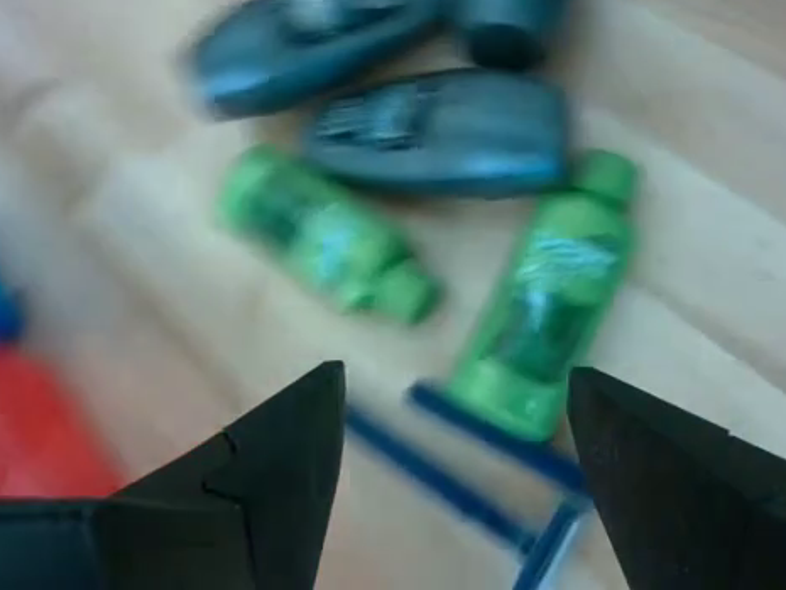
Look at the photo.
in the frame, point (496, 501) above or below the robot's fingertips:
below
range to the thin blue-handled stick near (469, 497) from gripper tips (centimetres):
10.2
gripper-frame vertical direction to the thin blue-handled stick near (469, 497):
down
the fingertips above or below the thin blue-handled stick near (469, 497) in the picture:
above
